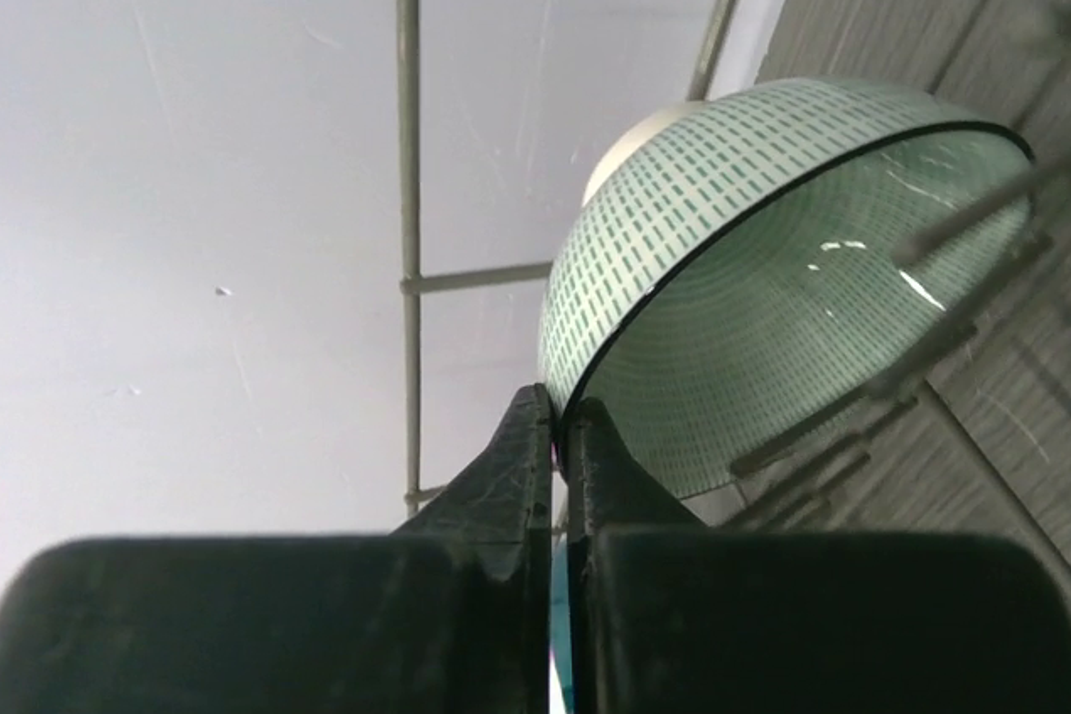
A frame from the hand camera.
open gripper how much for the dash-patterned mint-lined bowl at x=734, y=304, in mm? Approximately 80 mm.
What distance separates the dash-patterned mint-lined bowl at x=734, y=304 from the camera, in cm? Roughly 18.1 cm from the viewpoint.
